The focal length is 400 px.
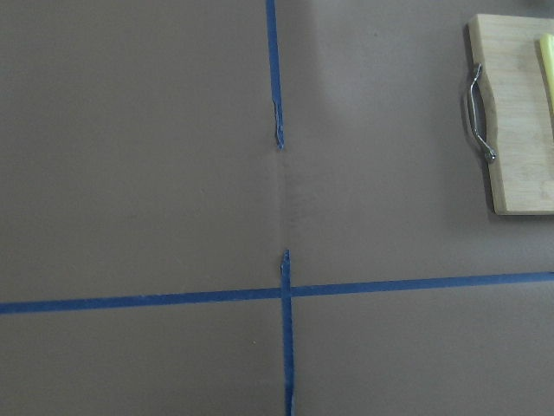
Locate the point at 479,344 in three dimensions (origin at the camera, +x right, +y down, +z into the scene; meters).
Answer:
(0.208, 0.138, 0.415)

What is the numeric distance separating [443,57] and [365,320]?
1.038ft

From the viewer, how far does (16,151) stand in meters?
0.379

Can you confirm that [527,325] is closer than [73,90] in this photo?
No

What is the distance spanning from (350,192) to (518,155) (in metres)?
0.198

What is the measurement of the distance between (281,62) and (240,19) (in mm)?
66

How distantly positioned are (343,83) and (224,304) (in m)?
0.268

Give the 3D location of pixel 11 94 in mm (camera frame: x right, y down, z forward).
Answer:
(-257, -113, 388)

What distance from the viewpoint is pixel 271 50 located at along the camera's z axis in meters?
0.440

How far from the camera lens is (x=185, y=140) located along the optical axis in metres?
0.406

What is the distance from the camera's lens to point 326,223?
1.356 feet

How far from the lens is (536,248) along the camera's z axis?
445mm

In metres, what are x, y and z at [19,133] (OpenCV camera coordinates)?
(-0.246, -0.073, 0.382)

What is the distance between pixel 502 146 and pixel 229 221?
31.2cm

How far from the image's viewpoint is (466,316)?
418 millimetres

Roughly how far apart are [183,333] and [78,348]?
0.091m

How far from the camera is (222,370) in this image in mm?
372

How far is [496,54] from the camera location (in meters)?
0.469

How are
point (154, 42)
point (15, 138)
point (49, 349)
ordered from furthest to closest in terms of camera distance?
point (154, 42), point (15, 138), point (49, 349)

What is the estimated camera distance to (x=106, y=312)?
36.6 centimetres

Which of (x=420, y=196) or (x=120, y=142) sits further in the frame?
(x=420, y=196)

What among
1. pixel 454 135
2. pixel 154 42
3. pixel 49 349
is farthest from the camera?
pixel 454 135
